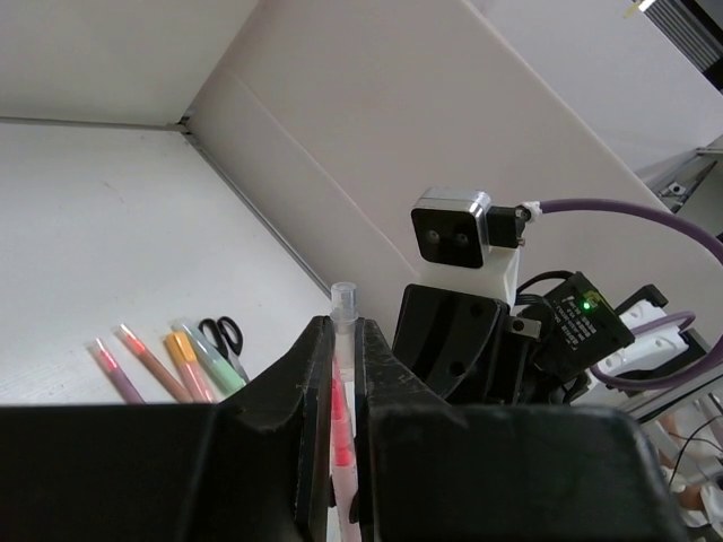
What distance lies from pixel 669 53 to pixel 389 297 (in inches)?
67.67

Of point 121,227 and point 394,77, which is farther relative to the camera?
point 394,77

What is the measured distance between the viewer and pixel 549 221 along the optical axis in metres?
0.776

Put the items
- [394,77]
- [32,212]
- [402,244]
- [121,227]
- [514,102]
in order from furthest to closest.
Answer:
[402,244], [394,77], [514,102], [121,227], [32,212]

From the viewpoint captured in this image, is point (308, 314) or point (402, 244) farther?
point (402, 244)

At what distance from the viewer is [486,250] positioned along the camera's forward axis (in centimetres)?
25.5

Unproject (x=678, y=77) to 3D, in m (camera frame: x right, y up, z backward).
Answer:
(1.263, 0.806, -1.762)

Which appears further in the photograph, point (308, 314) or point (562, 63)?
point (562, 63)

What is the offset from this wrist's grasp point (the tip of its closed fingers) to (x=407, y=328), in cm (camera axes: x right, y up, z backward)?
(2.9, -1.2, -9.4)

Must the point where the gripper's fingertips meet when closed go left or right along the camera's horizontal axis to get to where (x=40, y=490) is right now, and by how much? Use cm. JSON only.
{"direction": "left", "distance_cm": 1.7}

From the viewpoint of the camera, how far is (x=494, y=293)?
0.817 ft

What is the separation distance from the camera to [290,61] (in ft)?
2.735

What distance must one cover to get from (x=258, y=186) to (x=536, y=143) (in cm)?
54.8

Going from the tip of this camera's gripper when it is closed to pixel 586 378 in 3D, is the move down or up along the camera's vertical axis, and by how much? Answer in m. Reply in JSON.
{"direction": "down", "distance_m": 0.067}

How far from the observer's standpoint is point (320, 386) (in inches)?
3.50

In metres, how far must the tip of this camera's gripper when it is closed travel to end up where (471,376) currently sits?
0.108

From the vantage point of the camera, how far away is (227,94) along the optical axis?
2.935 feet

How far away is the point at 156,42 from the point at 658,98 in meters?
1.928

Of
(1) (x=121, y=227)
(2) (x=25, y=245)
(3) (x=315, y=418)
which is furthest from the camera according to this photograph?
(1) (x=121, y=227)

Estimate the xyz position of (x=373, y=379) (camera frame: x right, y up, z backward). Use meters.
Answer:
(0.002, -0.021, -0.090)

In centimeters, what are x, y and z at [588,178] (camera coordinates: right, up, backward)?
(37.2, 16.4, -73.1)

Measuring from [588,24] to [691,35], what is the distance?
1.708 m

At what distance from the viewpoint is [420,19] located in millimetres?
744

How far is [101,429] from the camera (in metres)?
0.033

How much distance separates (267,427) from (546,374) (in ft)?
0.925

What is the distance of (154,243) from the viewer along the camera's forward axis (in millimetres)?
630

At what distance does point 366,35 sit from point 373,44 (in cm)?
2.0
